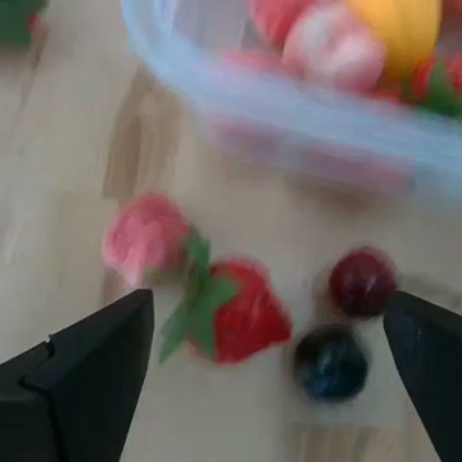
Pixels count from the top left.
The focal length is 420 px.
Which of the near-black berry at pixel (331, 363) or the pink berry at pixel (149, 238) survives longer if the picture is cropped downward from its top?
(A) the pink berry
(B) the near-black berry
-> B
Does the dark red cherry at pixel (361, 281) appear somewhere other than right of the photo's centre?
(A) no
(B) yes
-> A
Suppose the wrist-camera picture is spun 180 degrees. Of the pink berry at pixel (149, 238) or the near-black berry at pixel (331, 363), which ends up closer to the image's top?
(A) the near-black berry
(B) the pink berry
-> A
